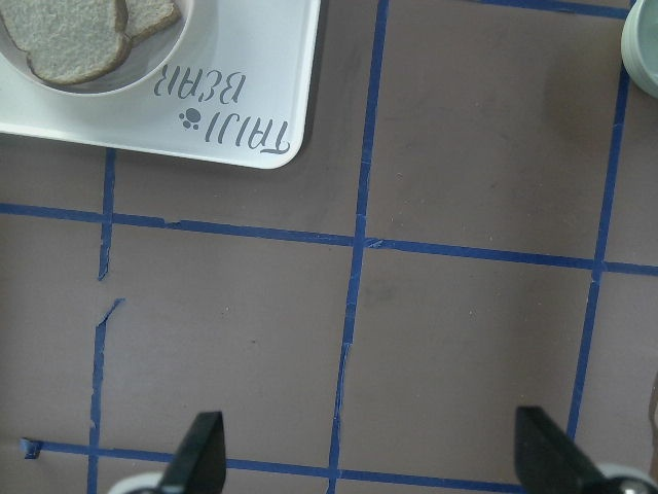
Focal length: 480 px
the depth at the point at column 492, row 34? -> roughly 450 mm
Let me check the distance from the point at column 492, row 34 to the point at column 309, row 162. -> roughly 210 mm
How far is the point at column 309, row 162 from me, looking through this camera? -> roughly 460 mm
Estimate the true distance between the point at column 156, row 448 and the point at column 295, row 43. -> roughly 421 mm
The point at column 464, row 238 — depth? -> roughly 468 mm
Please tell me the depth of the point at column 156, row 448 as seen from the camera. -> roughly 484 mm
Depth to the point at column 295, row 43, please. -> roughly 449 mm
